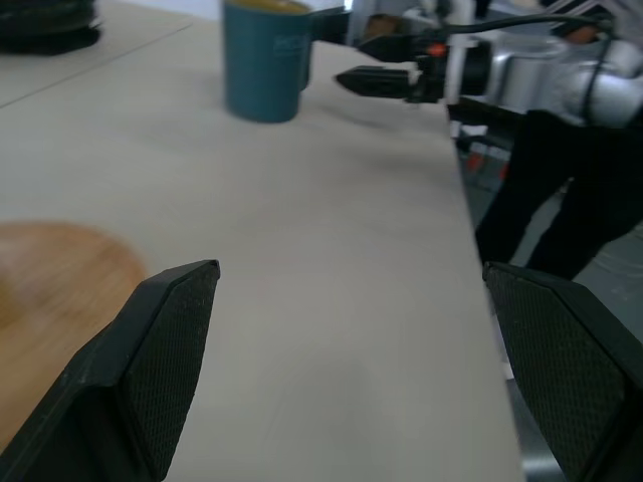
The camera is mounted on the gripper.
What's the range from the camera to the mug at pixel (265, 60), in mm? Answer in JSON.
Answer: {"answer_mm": 341}
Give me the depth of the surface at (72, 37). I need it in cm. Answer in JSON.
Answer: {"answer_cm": 45.2}
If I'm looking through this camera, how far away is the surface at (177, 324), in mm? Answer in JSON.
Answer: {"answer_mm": 75}
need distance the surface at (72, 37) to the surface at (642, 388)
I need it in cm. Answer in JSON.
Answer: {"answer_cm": 57.9}
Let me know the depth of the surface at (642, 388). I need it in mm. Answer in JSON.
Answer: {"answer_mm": 56}
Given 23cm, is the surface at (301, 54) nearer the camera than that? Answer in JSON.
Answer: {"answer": false}
